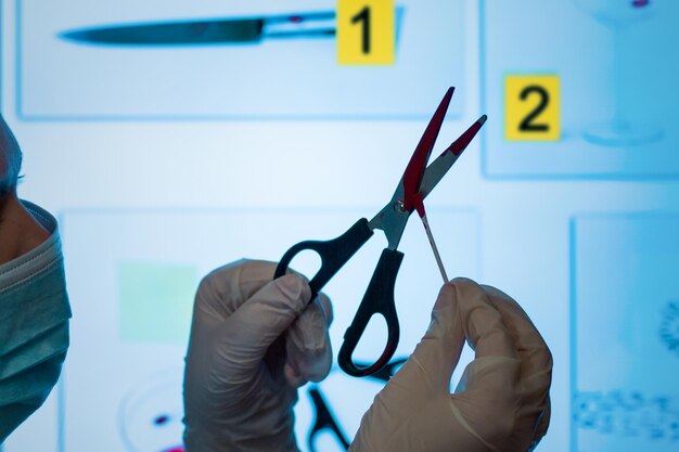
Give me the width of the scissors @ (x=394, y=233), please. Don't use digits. six centimetres
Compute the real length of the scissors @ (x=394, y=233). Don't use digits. seventeen centimetres
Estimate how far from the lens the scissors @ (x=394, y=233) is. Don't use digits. fifty-seven centimetres
